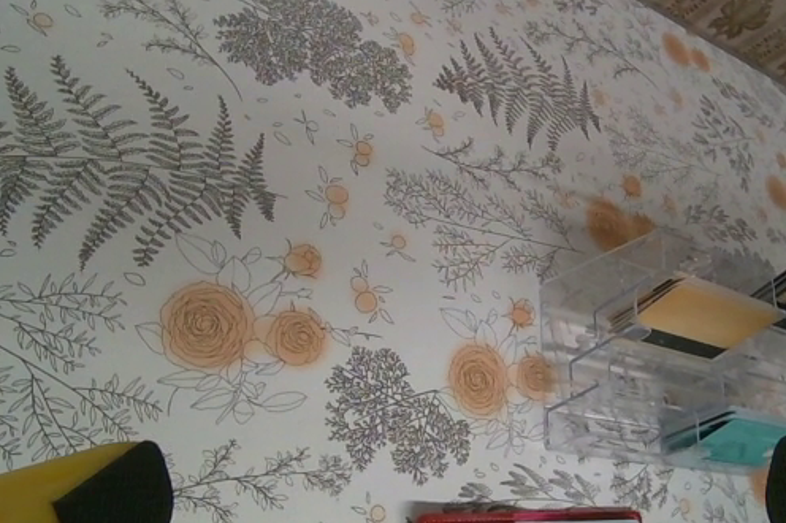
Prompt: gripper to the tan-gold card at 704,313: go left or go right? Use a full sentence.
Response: To grasp the tan-gold card at 704,313, the jaws have to slide right.

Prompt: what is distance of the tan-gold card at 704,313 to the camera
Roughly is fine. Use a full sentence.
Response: In this image, the depth of the tan-gold card at 704,313 is roughly 34 centimetres.

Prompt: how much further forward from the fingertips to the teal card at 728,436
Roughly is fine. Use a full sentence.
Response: Ignoring sideways offset, the teal card at 728,436 is ahead of the fingertips along the gripper's axis by 23 centimetres.

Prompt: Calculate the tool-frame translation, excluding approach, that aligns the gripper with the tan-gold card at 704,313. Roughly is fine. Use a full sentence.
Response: The sideways and vertical offset from the gripper's axis to the tan-gold card at 704,313 is 13 centimetres to the right and 11 centimetres down.

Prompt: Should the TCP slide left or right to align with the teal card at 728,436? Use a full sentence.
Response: From the hand's current position, the teal card at 728,436 is to the right.

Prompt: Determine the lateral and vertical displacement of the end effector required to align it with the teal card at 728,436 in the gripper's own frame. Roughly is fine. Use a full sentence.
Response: The sideways and vertical offset from the gripper's axis to the teal card at 728,436 is 17 centimetres to the right and 21 centimetres down.

